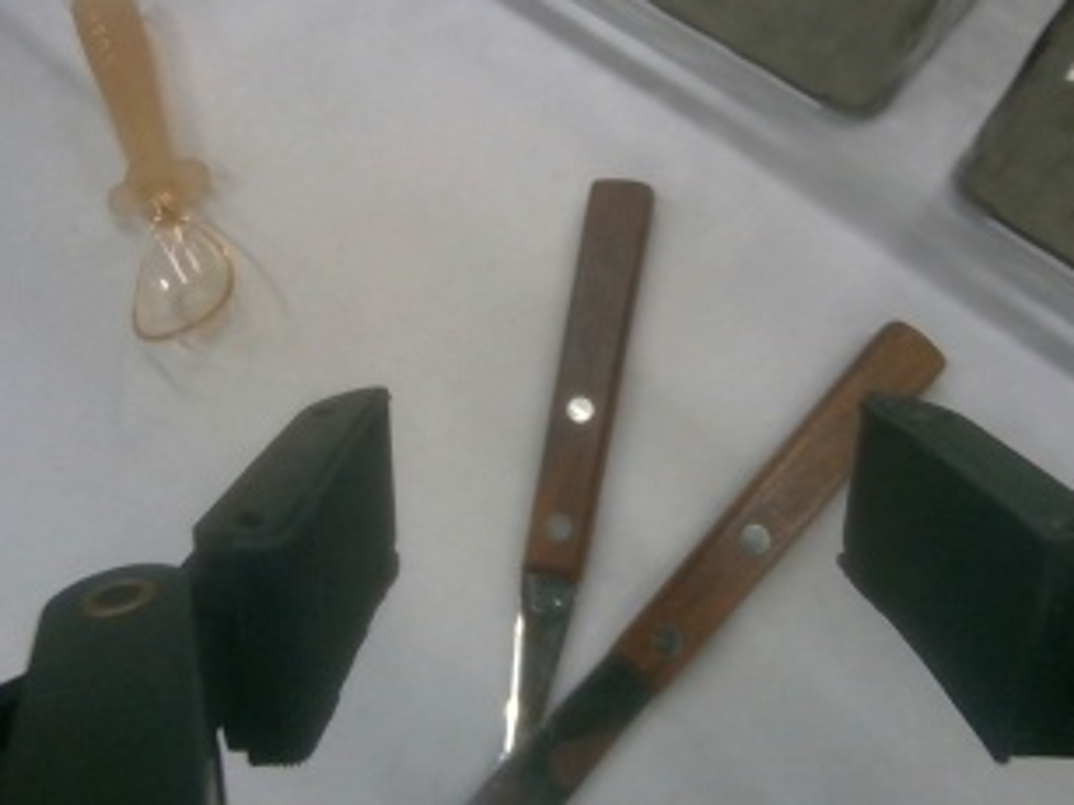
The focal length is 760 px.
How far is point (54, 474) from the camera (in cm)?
18.8
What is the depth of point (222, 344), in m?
0.20
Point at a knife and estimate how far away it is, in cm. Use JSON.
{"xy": [795, 481], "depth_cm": 16.3}
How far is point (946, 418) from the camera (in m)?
0.09
